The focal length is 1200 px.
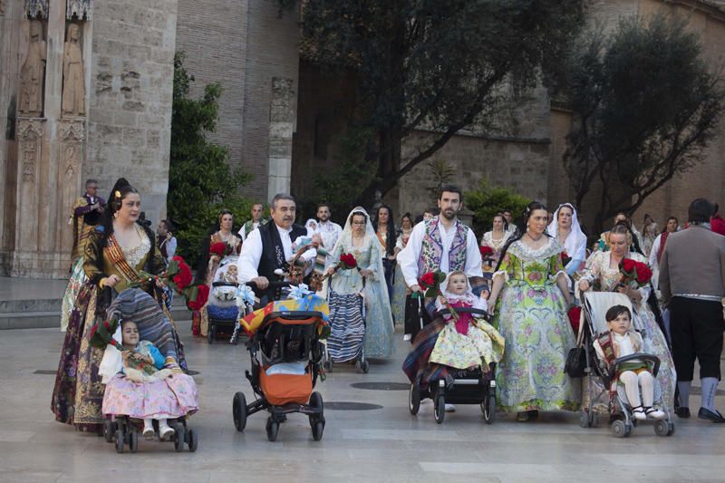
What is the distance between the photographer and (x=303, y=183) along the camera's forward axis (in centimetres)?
3947

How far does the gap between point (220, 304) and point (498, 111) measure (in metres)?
22.5

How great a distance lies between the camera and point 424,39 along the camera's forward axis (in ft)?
115

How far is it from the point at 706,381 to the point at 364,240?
4.80 metres

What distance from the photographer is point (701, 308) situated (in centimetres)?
1113

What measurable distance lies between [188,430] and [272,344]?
3.31 feet

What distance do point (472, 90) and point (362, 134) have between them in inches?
146

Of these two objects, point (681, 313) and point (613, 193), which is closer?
point (681, 313)

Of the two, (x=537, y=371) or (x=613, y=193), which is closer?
(x=537, y=371)

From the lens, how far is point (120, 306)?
29.1 ft

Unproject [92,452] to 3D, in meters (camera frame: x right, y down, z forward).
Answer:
(-1.87, 1.47, 8.38)

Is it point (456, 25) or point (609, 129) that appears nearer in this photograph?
point (456, 25)

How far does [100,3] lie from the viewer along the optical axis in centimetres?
2442

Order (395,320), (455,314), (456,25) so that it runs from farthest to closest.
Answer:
(456,25)
(395,320)
(455,314)

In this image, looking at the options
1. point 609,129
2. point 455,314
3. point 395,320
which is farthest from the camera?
point 609,129

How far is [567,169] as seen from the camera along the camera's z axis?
153 feet

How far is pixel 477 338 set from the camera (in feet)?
33.7

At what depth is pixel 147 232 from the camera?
31.1 ft

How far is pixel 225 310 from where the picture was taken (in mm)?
16953

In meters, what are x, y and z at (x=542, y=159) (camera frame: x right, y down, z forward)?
(6.84, -3.14, 45.84)

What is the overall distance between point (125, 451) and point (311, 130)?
3218cm

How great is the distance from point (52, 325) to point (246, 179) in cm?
1329

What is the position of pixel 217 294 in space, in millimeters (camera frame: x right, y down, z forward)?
(-2030, 751, 16922)
